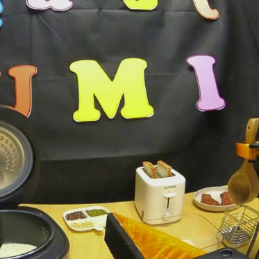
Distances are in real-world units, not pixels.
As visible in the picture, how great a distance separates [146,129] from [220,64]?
1.778 feet

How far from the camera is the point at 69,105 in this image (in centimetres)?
89.1

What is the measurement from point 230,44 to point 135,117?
0.713 meters

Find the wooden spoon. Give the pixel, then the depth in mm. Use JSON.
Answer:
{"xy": [243, 182], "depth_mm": 437}

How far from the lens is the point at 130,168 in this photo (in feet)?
3.105

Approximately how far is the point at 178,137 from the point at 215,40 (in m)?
0.600

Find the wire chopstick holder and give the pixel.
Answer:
[237, 223]

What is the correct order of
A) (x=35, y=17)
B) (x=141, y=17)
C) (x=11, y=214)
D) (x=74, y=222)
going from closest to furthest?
(x=11, y=214), (x=74, y=222), (x=35, y=17), (x=141, y=17)

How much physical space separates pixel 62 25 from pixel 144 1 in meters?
0.451

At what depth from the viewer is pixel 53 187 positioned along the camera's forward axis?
869 mm

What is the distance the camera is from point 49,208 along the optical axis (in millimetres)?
737

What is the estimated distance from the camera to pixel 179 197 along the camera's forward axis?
61.8cm

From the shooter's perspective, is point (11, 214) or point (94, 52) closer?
point (11, 214)

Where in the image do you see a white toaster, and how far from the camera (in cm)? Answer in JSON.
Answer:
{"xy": [159, 194], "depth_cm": 60.5}

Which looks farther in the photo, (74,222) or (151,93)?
(151,93)

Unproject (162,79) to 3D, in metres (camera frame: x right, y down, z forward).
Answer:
(0.160, -0.251, 0.983)

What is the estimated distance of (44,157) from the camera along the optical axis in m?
0.859

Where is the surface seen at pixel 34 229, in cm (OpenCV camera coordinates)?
(-17.7, 23.6, 37.7)

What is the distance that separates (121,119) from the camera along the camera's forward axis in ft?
3.102

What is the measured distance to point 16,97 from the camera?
0.822 m
